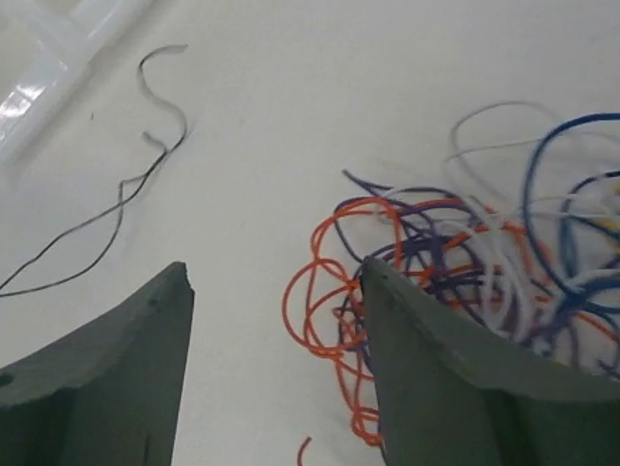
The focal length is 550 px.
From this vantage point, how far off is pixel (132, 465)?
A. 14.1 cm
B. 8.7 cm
B
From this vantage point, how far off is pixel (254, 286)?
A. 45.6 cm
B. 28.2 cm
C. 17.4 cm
B
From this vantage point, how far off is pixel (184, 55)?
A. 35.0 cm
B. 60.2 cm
A
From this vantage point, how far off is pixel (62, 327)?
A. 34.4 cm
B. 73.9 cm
A
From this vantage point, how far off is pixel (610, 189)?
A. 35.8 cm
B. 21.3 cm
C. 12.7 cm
B
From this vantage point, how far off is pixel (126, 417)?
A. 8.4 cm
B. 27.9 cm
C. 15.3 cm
A
